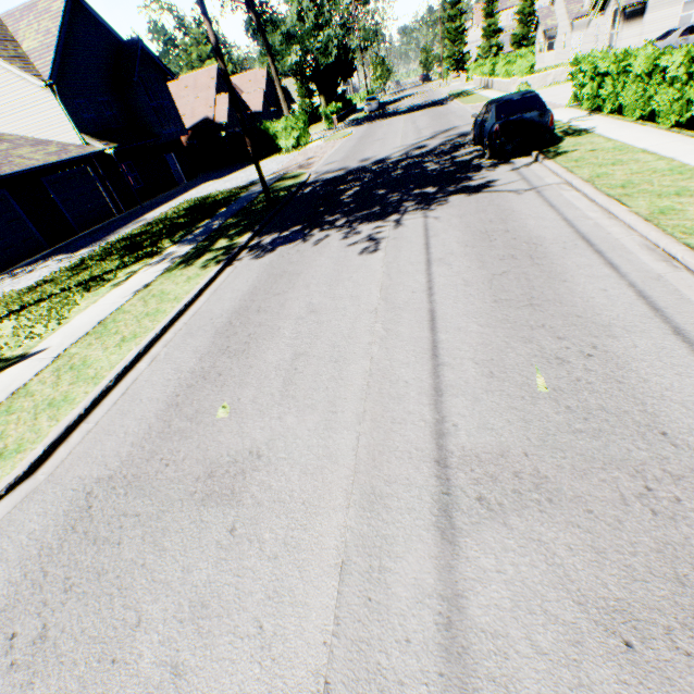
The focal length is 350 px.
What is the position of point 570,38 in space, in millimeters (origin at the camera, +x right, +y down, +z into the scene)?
(24232, -33447, 37754)

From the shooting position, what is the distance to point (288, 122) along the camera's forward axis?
28.8 m

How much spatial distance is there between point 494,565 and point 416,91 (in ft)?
245

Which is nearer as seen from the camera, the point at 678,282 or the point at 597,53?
the point at 678,282

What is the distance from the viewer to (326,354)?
204 inches

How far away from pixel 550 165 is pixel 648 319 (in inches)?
290

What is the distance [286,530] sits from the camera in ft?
10.4

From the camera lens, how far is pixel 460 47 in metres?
60.7

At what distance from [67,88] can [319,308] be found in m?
24.7

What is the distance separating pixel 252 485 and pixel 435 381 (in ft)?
7.79

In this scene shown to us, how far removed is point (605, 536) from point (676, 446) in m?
1.13

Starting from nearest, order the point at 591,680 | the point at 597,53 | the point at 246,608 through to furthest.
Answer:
1. the point at 591,680
2. the point at 246,608
3. the point at 597,53

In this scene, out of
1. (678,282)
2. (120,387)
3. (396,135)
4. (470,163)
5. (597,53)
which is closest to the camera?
(678,282)

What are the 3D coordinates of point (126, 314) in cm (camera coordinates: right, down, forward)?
(-506, -74, 800)

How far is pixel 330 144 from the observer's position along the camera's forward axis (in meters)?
26.6

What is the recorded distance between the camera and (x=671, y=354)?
3755mm

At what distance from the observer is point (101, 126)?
2162 cm

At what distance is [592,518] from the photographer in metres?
2.68

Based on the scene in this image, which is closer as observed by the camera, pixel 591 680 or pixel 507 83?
pixel 591 680

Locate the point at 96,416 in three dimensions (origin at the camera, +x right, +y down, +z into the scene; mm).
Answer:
(-3820, 1051, 5300)

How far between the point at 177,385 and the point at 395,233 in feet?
19.5

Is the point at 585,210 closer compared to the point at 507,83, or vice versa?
the point at 585,210

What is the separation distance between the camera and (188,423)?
4.65 metres
